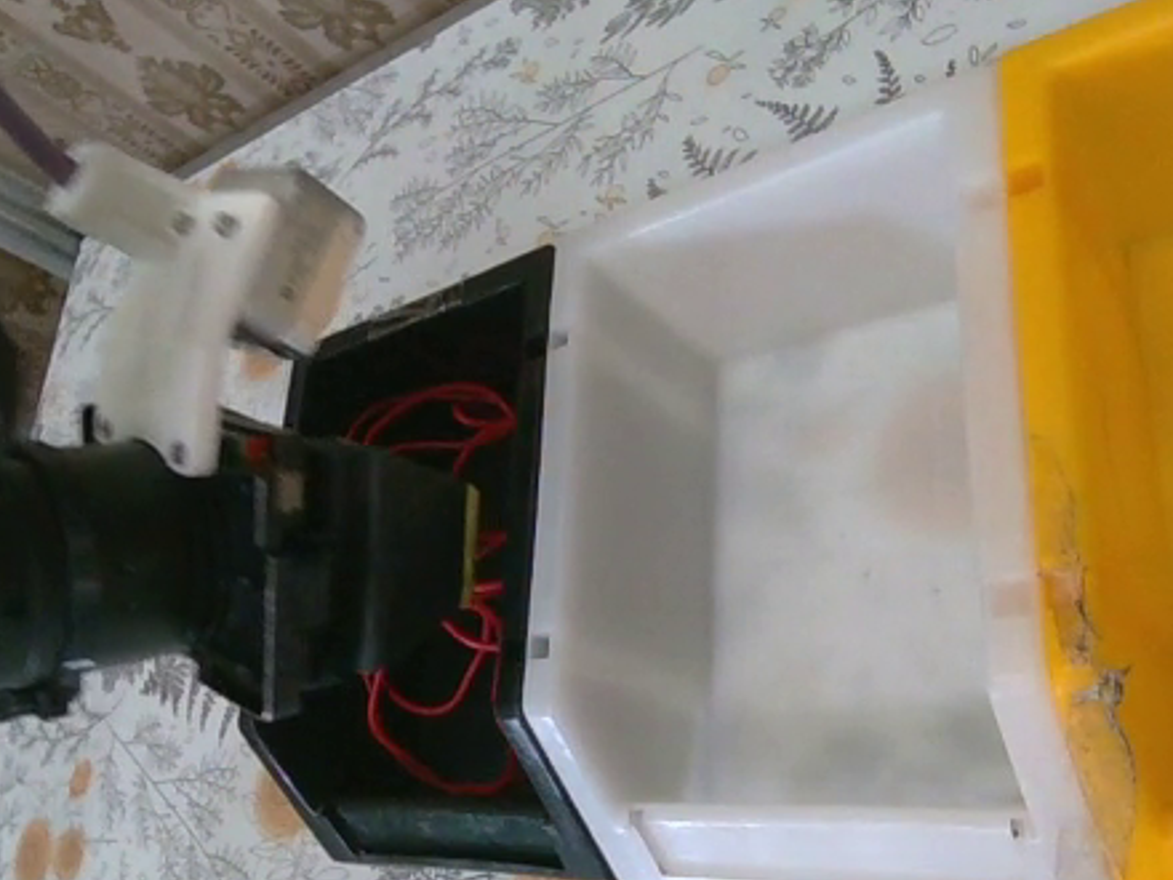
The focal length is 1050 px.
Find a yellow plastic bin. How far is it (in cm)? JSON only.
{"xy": [1155, 124], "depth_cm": 22.4}
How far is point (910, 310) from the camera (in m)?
0.304
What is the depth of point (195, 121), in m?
0.696
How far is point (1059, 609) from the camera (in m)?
0.186
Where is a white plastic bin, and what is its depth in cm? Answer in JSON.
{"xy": [787, 670], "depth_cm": 30.2}
